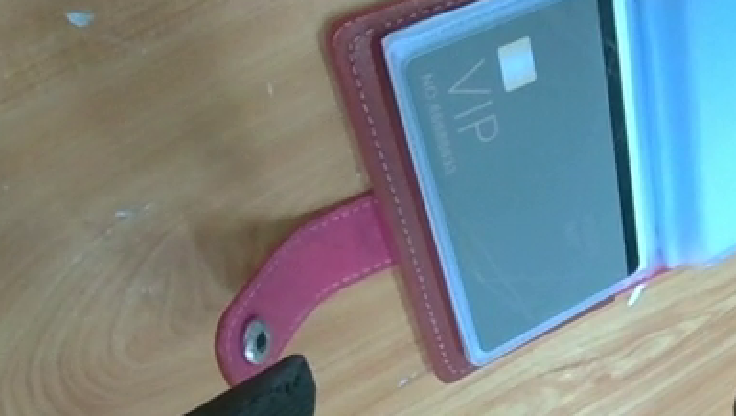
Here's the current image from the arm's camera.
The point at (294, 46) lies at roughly 17.9 cm from the camera.
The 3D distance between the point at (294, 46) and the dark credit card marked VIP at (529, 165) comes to 6.2 cm.
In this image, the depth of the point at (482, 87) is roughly 18.7 cm.
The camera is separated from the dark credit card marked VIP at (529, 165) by 20.1 cm.
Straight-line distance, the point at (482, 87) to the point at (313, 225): 5.0 cm.
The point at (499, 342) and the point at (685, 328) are 7.8 cm apart.
